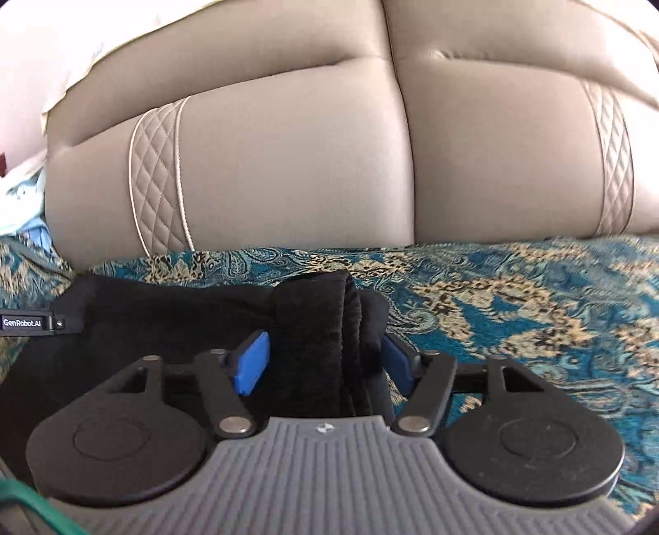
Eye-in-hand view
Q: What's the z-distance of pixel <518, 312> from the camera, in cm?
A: 19.7 cm
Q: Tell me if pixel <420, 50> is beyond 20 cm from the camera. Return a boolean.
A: True
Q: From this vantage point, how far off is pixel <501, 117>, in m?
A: 0.314 m
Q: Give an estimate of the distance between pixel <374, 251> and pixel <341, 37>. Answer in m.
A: 0.299 m
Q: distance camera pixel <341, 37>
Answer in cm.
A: 33.9 cm
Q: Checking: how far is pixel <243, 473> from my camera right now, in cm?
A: 4.3 cm
